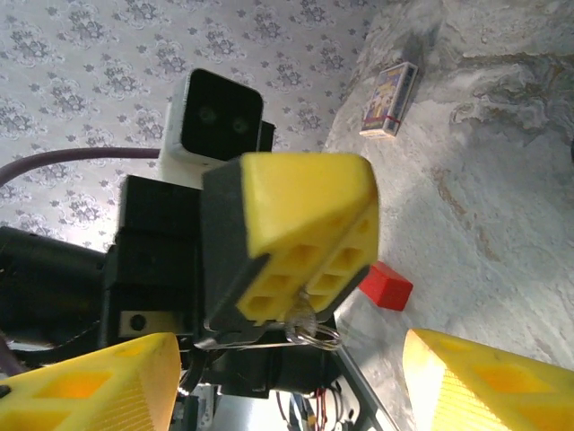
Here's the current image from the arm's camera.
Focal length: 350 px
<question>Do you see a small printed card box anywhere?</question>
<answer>yes</answer>
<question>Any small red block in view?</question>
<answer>yes</answer>
